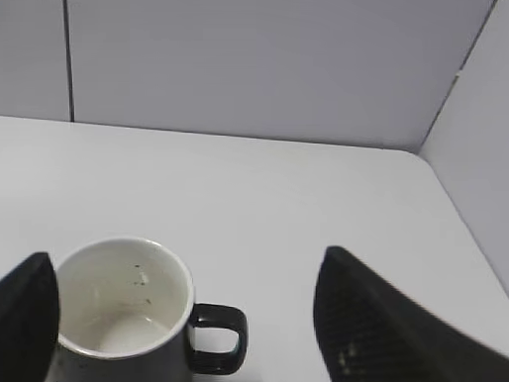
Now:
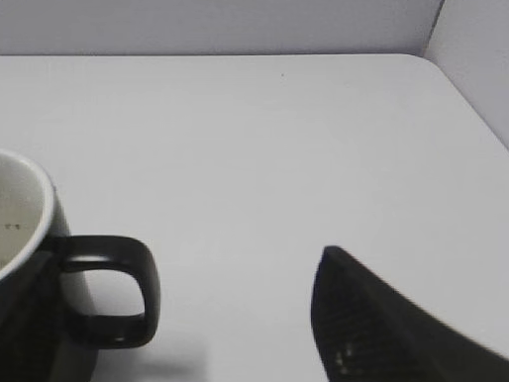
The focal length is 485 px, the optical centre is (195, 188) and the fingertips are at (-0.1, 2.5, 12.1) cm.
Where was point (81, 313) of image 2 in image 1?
[193, 349]
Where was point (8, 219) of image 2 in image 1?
[139, 279]
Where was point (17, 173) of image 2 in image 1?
[159, 255]
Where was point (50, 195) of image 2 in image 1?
[189, 275]
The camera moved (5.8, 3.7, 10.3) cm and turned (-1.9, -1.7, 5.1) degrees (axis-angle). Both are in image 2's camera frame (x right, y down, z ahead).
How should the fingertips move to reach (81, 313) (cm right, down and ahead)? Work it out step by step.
Match in image 1: (193, 349)
Lens distortion: small
With the camera's turn undone = (193, 349) rotated by (1.9, 1.7, -5.1) degrees = (221, 330)
Shift in x = 221 - 81 = 140 px
Pixels from centre = 221 - 195 = 26 px
Depth = (focal length * move right - pixels from centre * move ahead) / shift = (485 * 5.8 - 26 * 10.3) / 140 = (2813 - 267.8) / 140 = 2545.2 / 140 = 18.2 cm
Right of the camera = (x - centre x) * depth / focal length = (81 - 195) * 18.2 / 485 = -4.3 cm
Down from the camera = (y - centre y) * depth / focal length = (313 - 188) * 18.2 / 485 = 4.7 cm
Offset = (right, down, depth) - fingertips = (-4.3, 4.7, 18.2) - (-0.1, 2.5, 12.1) = (-4.2, 2.2, 6.1) cm
Is that point where the fingertips would close? no
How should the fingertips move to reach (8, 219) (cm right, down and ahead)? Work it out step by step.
Match in image 1: (139, 279)
Lens distortion: small
With the camera's turn undone = (139, 279) rotated by (1.9, 1.7, -5.1) degrees = (161, 266)
Shift in x = 161 - 8 = 153 px
Pixels from centre = 161 - 195 = -34 px
Depth = (focal length * move right - pixels from centre * move ahead) / shift = (485 * 5.8 - (-34) * 10.3) / 153 = (2813 - (-350.2)) / 153 = 3163.2 / 153 = 20.7 cm
Right of the camera = (x - centre x) * depth / focal length = (8 - 195) * 20.7 / 485 = -8.0 cm
Down from the camera = (y - centre y) * depth / focal length = (219 - 188) * 20.7 / 485 = 1.3 cm
Offset = (right, down, depth) - fingertips = (-8.0, 1.3, 20.7) - (-0.1, 2.5, 12.1) = (-7.9, -1.2, 8.6) cm
Is that point where the fingertips would close? no
